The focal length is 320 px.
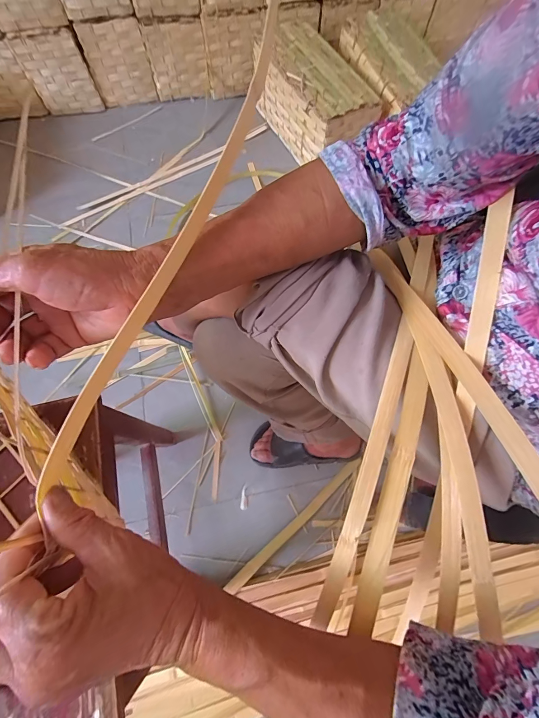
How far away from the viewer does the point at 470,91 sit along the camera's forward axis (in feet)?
0.629

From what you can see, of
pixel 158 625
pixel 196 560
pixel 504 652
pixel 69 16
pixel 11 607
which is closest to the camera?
pixel 11 607

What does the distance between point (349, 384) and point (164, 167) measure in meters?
1.024

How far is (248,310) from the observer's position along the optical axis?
0.303m

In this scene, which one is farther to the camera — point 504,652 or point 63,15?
point 63,15

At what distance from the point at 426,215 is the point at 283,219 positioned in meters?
0.117

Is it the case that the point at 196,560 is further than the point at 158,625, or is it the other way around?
the point at 196,560

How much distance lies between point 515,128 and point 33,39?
54.54 inches

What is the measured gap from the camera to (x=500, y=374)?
252mm

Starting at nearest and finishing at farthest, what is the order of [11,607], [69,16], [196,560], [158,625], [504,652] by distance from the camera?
[11,607] < [158,625] < [504,652] < [196,560] < [69,16]

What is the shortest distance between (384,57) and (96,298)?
3.657ft

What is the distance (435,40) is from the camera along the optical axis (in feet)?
3.474

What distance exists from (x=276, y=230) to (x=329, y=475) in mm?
592

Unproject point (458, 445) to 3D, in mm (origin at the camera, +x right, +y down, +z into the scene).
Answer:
(152, 70, 257)

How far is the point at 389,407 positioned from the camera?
26.1cm

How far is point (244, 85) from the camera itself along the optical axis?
1110 mm

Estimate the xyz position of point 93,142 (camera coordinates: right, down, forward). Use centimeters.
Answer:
(-57.5, -70.8, 104.8)

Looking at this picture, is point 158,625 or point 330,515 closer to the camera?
point 158,625

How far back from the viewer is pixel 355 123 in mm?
823

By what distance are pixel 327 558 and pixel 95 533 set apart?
22.53 inches

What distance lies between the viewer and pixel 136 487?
2.311 ft

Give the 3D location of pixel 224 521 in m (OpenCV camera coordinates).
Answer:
(-0.094, 0.343, 0.675)

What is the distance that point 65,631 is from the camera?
16.3cm
